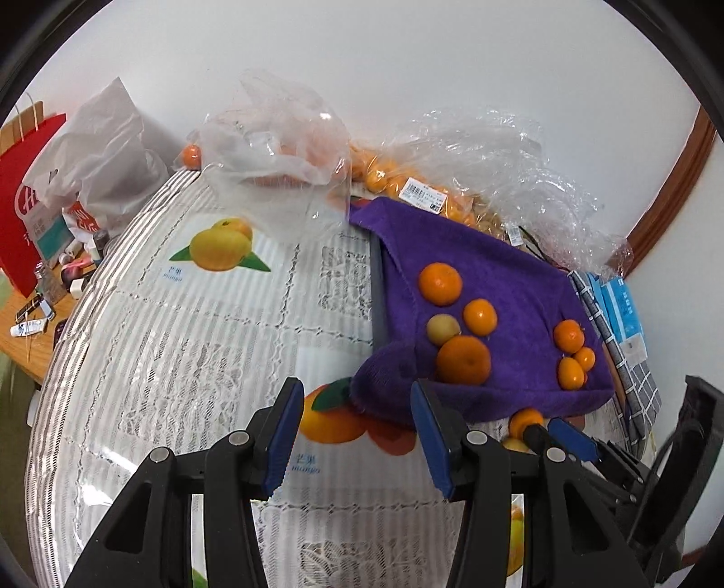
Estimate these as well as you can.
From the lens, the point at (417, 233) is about 0.285 meters away.
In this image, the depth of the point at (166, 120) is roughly 0.296 meters.
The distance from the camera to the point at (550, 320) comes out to 0.299 meters.
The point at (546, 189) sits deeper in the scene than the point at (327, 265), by 0.128 meters.
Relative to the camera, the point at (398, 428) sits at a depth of 0.174 meters.
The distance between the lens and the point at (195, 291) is 0.184 meters.
